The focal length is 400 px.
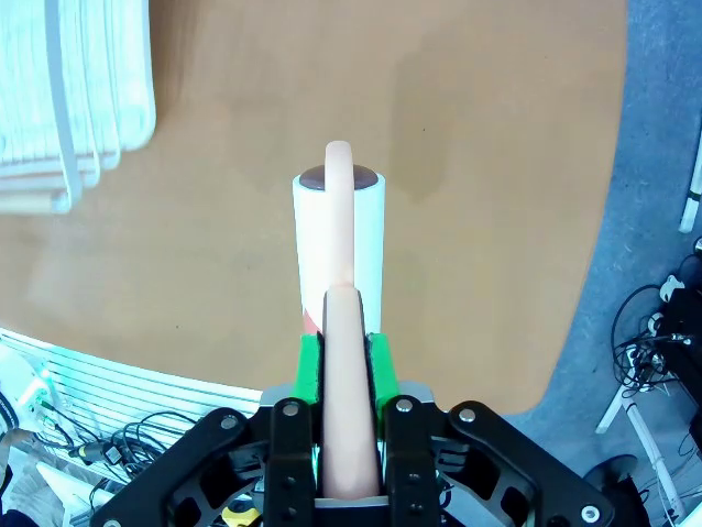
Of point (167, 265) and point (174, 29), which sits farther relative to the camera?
point (167, 265)

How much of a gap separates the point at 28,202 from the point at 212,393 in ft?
1.32

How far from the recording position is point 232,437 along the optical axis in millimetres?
100

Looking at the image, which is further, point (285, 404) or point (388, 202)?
point (388, 202)

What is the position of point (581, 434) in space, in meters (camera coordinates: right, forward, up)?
(0.951, 1.345, -0.698)

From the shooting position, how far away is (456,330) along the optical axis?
0.41 metres

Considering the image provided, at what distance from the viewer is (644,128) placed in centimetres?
89.0

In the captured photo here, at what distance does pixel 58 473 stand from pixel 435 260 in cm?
116.6

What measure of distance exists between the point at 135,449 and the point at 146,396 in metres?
0.14

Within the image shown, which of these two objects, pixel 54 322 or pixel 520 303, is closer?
pixel 520 303

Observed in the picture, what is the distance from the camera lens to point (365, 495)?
94 millimetres

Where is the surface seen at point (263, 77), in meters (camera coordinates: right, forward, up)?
(-0.079, 0.329, 0.168)

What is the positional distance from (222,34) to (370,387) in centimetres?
33.8

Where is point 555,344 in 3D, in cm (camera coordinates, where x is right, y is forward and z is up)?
(23.2, 40.6, -9.2)

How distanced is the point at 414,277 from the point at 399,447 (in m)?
0.30

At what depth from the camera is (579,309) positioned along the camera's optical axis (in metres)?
1.14

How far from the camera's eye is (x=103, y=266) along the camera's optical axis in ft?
1.40

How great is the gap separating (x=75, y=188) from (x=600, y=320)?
1411 millimetres

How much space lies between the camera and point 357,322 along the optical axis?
0.15 meters

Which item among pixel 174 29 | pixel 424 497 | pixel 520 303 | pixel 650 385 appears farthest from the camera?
pixel 650 385

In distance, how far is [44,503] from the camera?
0.83 meters

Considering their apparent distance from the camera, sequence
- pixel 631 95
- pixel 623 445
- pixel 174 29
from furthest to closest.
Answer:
1. pixel 623 445
2. pixel 631 95
3. pixel 174 29

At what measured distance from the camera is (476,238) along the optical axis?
36.8cm
